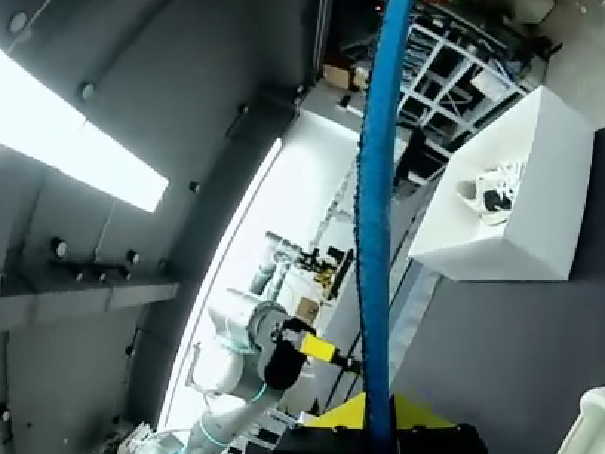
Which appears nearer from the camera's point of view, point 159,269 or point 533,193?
point 533,193

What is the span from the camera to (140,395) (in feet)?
14.763

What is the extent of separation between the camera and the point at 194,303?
471.6cm

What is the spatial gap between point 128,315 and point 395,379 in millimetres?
4712

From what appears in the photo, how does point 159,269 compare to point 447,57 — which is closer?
point 447,57

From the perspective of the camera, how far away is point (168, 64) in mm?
2782

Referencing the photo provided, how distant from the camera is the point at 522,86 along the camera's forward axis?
2.410 metres

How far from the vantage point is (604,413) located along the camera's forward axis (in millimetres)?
119

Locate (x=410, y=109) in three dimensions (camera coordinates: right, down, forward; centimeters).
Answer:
(155.1, -189.4, 442.0)

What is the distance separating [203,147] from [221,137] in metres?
0.431

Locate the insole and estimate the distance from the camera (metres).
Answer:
(375, 212), 0.072 metres

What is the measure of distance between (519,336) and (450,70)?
4203 mm

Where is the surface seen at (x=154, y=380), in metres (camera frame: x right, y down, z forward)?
(-2.744, 2.441, 4.543)

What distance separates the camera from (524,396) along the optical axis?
11.50 inches

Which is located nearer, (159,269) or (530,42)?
(530,42)

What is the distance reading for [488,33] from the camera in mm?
2437

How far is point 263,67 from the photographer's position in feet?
15.201

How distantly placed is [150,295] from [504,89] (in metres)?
5.065
